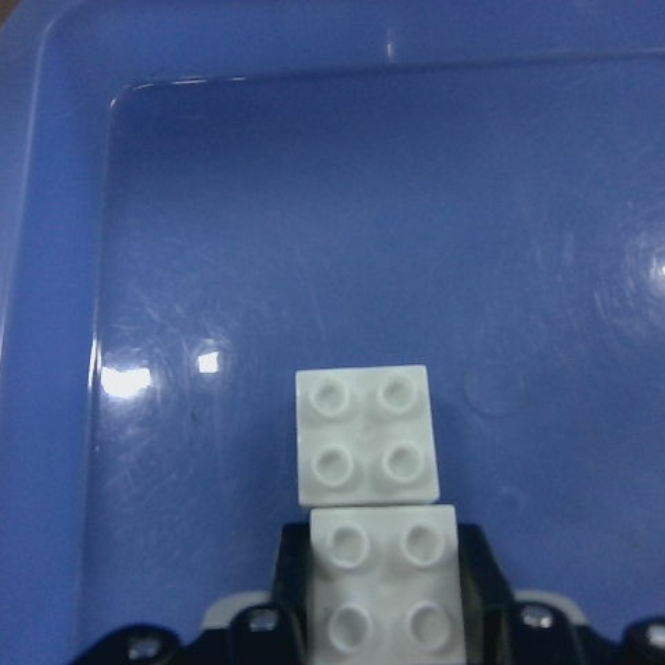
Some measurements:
lateral and vertical end effector move to the free block at (366,434)	Left by 0.4 cm and up by 3.4 cm
